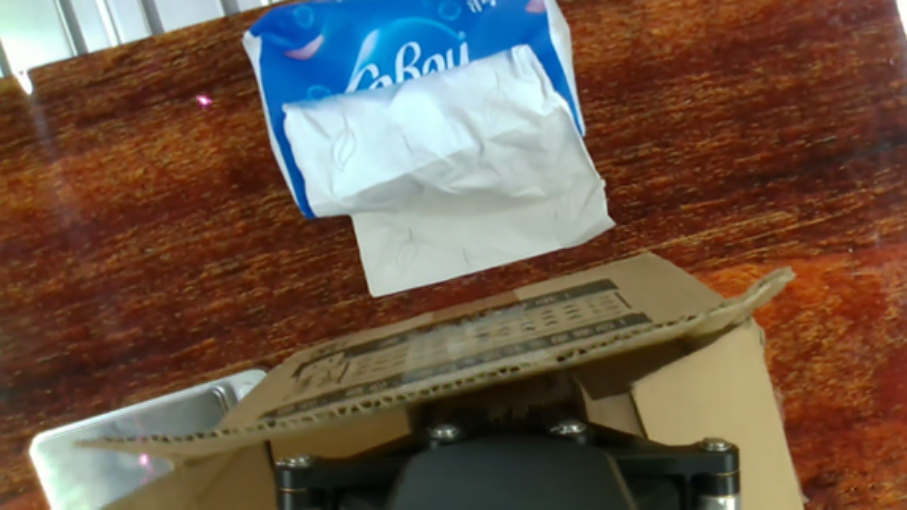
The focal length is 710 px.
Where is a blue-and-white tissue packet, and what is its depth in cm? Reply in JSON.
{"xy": [413, 72], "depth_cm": 32.8}
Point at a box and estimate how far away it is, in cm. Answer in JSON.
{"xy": [618, 334], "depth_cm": 20.1}
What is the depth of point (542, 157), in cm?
34.7
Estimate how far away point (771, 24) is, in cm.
39.0
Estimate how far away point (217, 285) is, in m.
0.385
